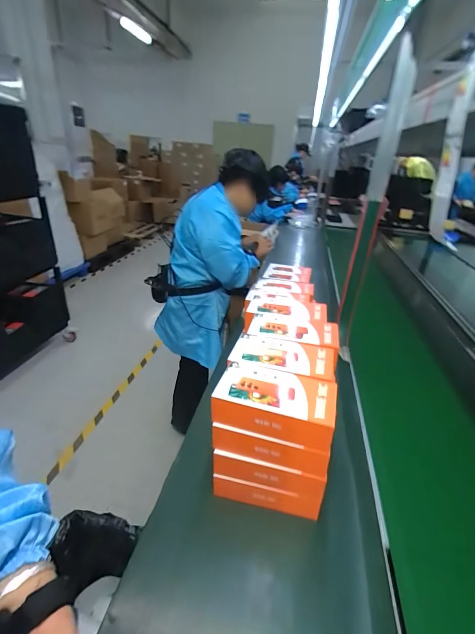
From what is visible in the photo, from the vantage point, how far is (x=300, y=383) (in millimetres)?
515

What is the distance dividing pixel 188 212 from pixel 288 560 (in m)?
1.044

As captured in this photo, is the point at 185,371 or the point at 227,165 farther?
the point at 185,371

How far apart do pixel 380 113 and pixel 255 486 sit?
1062 millimetres

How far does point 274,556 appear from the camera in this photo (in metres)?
0.488

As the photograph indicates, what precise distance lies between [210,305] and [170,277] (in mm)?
197

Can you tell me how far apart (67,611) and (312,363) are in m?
0.445

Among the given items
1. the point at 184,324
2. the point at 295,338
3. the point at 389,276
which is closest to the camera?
the point at 295,338

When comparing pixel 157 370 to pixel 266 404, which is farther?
pixel 157 370

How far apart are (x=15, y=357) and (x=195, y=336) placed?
4.045 feet

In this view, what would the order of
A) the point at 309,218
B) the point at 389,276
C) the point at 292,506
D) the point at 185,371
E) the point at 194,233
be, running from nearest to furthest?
the point at 292,506
the point at 194,233
the point at 185,371
the point at 389,276
the point at 309,218

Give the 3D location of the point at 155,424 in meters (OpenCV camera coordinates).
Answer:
(-0.485, 0.639, 1.837)

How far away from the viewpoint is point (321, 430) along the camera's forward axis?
44.5cm

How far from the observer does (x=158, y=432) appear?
71.64 inches

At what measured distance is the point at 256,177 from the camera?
1124 mm

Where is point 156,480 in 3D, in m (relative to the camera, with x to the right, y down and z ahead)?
(-0.438, 0.882, 1.676)

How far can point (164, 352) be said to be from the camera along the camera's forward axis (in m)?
2.179

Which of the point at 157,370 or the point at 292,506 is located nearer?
the point at 292,506

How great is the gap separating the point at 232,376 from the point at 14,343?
1785 millimetres

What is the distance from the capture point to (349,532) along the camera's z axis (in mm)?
512

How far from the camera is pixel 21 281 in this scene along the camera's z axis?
177.9 cm

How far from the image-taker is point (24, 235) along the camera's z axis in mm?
1714

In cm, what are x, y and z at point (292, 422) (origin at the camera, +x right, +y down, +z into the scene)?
(8.0, 15.4, 45.6)
